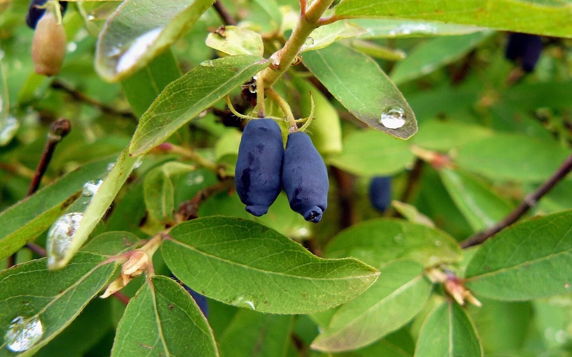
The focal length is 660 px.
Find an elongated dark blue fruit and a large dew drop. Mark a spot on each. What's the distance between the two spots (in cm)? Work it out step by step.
Elongated dark blue fruit: pixel (260, 165), depth ≈ 13.4 cm
Large dew drop: pixel (62, 236), depth ≈ 12.4 cm
Offset across the image ≈ 3.9 cm
Depth offset = 13.4 − 12.4 = 1.0 cm
Total distance = √(offset across the image² + depth offset²) = √(3.9² + 1.0²) = 4.0 cm
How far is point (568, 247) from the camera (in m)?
0.160
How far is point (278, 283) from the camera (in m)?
0.145
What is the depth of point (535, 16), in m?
0.116
